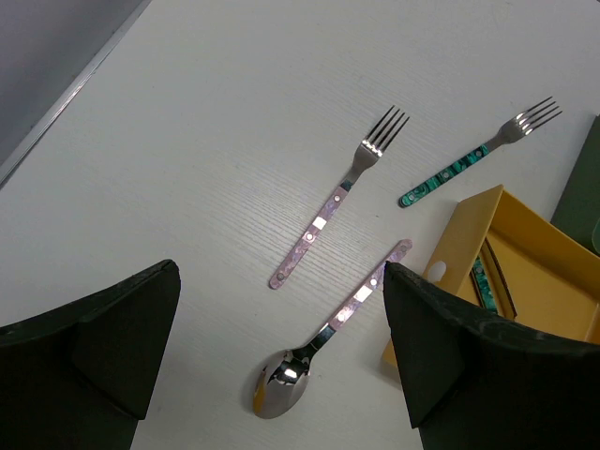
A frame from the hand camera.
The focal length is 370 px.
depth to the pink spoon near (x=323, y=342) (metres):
0.333
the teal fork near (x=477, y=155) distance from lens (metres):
0.386
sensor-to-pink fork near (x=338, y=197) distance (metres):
0.361
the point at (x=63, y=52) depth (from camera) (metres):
0.345
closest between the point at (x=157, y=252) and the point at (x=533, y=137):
point at (x=157, y=252)
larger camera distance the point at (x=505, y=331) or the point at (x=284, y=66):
point at (x=284, y=66)
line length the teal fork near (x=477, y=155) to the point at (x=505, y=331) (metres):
0.357
